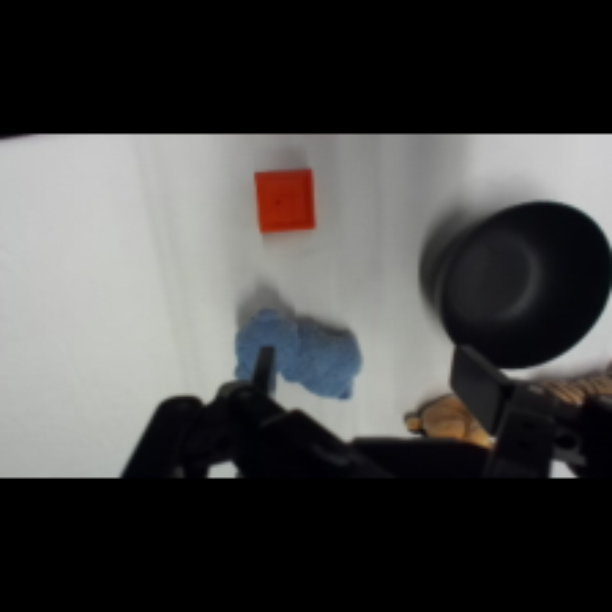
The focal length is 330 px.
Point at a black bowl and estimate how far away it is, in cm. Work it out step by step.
Position in the image: (525, 285)
Opposite edges: (493, 217), (561, 354)
Size in the image = √((561 − 493)² + (354 − 217)²) = 153 px
Physical size ≈ 16.5 cm
Depth = focal length × physical size ÷ size in the image = 330 × 16.5 ÷ 153 = 35.6 cm
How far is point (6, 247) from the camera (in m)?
0.38
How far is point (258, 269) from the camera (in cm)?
38.6
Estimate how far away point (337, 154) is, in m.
0.35
